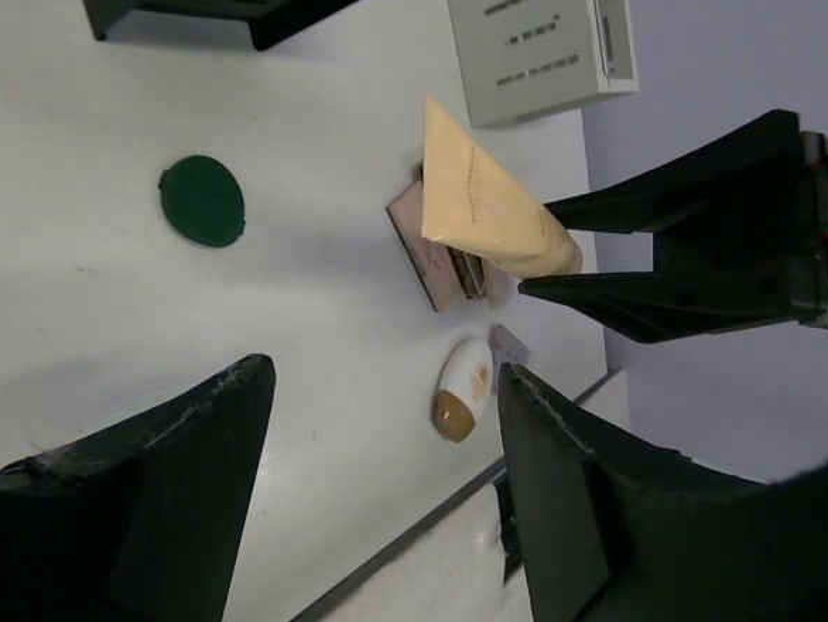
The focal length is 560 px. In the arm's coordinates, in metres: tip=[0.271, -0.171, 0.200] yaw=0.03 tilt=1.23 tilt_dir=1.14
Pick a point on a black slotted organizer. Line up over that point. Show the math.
Black slotted organizer: at (280, 0)
Spot straight below the gripper: (88, 371)
Offset right in the picture: about 0.059 m
Offset up in the picture: about 0.202 m
Picture right, in the arm's axes = (cos(yaw), sin(yaw)) = (cos(0.03), sin(0.03)) = (1.000, 0.030)
Picture up, in the arm's axes = (-sin(yaw), cos(yaw)) = (-0.030, 1.000)
Move = offset right * picture right + offset up * picture up = 0.059 * (1.000, 0.030) + 0.202 * (-0.030, 1.000) = (0.053, 0.204) m
New position = tip + move = (0.271, -0.171) + (0.053, 0.204) = (0.324, 0.033) m
Distance to move = sqrt(0.053^2 + 0.204^2) = 0.211 m
Lined up before moving (within 0.02 m)? 0.211 >= 0.02, so no
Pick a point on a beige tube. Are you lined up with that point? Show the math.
Beige tube: at (481, 212)
Spot straight below the gripper: (88, 371)
Offset right in the picture: about 0.061 m
Offset up in the picture: about 0.060 m
Picture right, in the arm's axes = (cos(yaw), sin(yaw)) = (cos(0.03), sin(0.03)) = (1.000, 0.030)
Picture up, in the arm's axes = (-sin(yaw), cos(yaw)) = (-0.030, 1.000)
Move = offset right * picture right + offset up * picture up = 0.061 * (1.000, 0.030) + 0.060 * (-0.030, 1.000) = (0.059, 0.062) m
New position = tip + move = (0.271, -0.171) + (0.059, 0.062) = (0.330, -0.109) m
Distance to move = sqrt(0.059^2 + 0.062^2) = 0.086 m
Lined up (within 0.02 m)? 0.086 >= 0.02, so no
